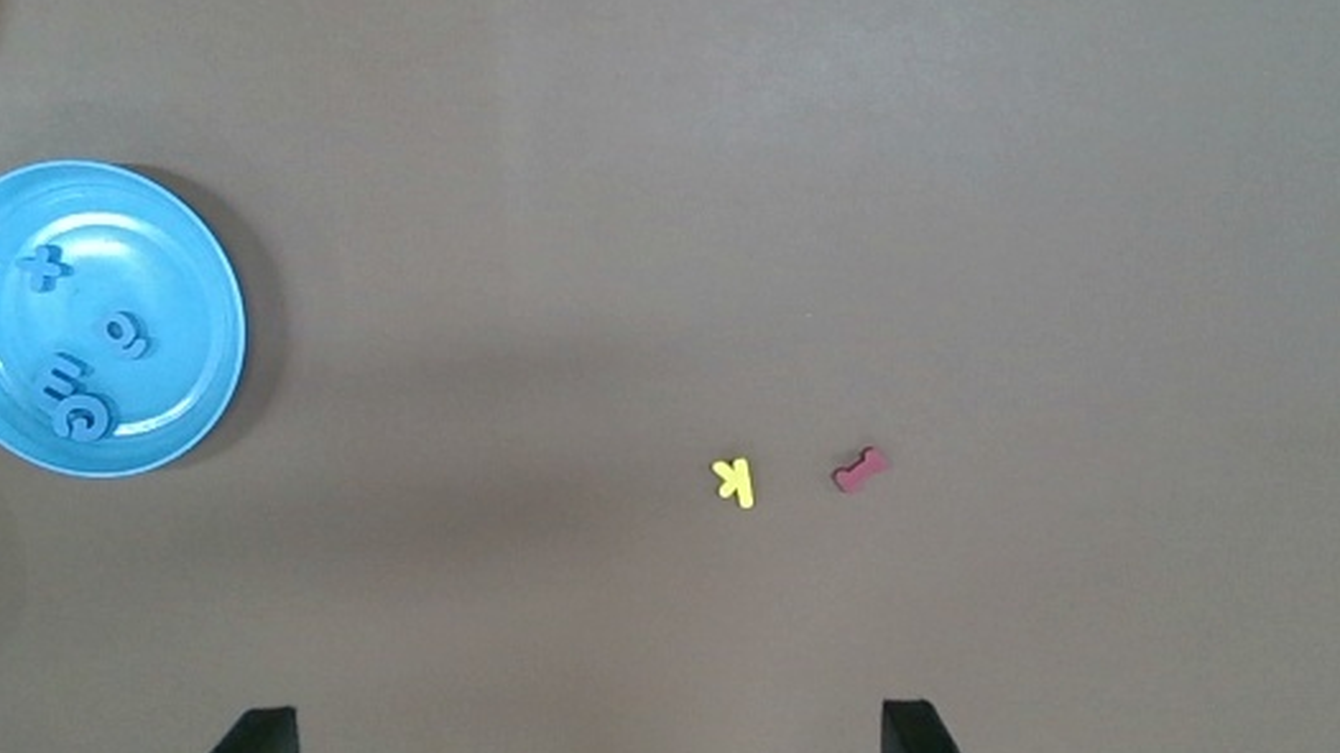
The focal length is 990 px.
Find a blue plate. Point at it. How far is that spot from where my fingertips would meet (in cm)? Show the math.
Where the fingertips would meet: pixel (591, 721), depth ≈ 16.4 cm
Blue plate: pixel (80, 292), depth ≈ 62.3 cm
Forward = object depth - fingertip depth = 62.3 - 16.4 = 45.9 cm
Right of the fingertips ≈ -35.5 cm
Down from the fingertips ≈ -10.4 cm
Total distance = sqrt(forward^2 + right^2 + down^2) = sqrt(45.9^2 + (-35.5)^2 + (-10.4)^2) = 59.0 cm
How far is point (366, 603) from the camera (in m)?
0.668
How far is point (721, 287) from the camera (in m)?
0.628
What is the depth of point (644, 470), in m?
0.650
